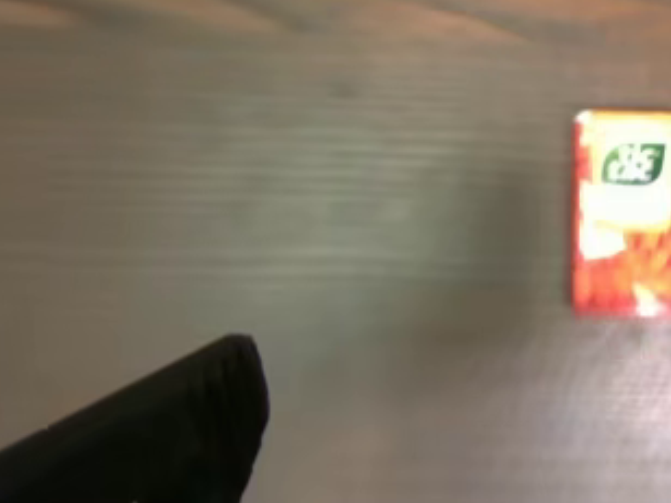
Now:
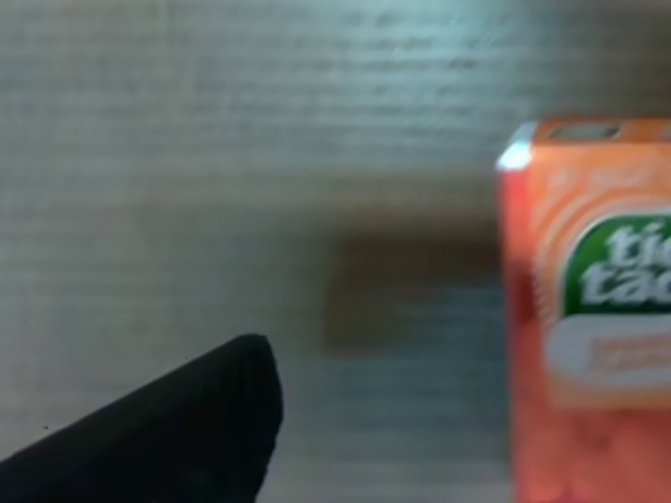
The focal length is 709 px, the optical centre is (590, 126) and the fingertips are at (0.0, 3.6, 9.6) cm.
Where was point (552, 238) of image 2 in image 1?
[596, 151]
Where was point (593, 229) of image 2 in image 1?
[613, 148]
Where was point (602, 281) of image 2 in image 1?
[617, 169]
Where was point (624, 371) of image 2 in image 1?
[625, 211]
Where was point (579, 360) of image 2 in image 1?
[608, 203]
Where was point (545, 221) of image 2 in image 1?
[594, 144]
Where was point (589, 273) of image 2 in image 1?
[611, 165]
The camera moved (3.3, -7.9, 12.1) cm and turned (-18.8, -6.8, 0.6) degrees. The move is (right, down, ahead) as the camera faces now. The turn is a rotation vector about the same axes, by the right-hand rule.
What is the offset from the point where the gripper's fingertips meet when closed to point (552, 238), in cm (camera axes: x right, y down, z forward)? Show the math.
Match in image 1: (596, 151)
Lens distortion: small
Without the rotation = (596, 151) rotated by (18.8, 6.8, -0.6) degrees = (683, -89)
Parallax in y = -89 - 238 = -327 px
Pixels from centre = -89 - 126 = -215 px
Depth = (focal length * move down - pixels from centre * move ahead) / parallax = (709 * (-7.9) - (-215) * 12.1) / (-327) = (-5601.1 - (-2601.5)) / (-327) = -2999.6 / (-327) = 9.2 cm
Right of the camera = (x - centre x) * depth / focal length = (552 - 590) * 9.2 / 709 = -0.5 cm
Down from the camera = (y - centre y) * depth / focal length = (238 - 126) * 9.2 / 709 = 1.5 cm
Offset = (right, down, depth) - fingertips = (-0.5, 1.5, 9.2) - (0.0, 3.6, 9.6) = (-0.5, -2.1, -0.4) cm
If I closed now, would that point be between the fingertips? no
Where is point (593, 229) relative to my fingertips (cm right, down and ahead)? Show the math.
Match in image 1: (613, 148)
Lens distortion: small
Without the rotation = (613, 148) rotated by (18.8, 6.8, -0.6) degrees = (701, -93)
Parallax in y = -93 - 229 = -322 px
Pixels from centre = -93 - 126 = -219 px
Depth = (focal length * move down - pixels from centre * move ahead) / parallax = (709 * (-7.9) - (-219) * 12.1) / (-322) = (-5601.1 - (-2649.9)) / (-322) = -2951.2 / (-322) = 9.2 cm
Right of the camera = (x - centre x) * depth / focal length = (593 - 590) * 9.2 / 709 = 0.0 cm
Down from the camera = (y - centre y) * depth / focal length = (229 - 126) * 9.2 / 709 = 1.3 cm
Offset = (right, down, depth) - fingertips = (0.0, 1.3, 9.2) - (0.0, 3.6, 9.6) = (0.0, -2.3, -0.4) cm
If I closed now, would that point be between the fingertips? no
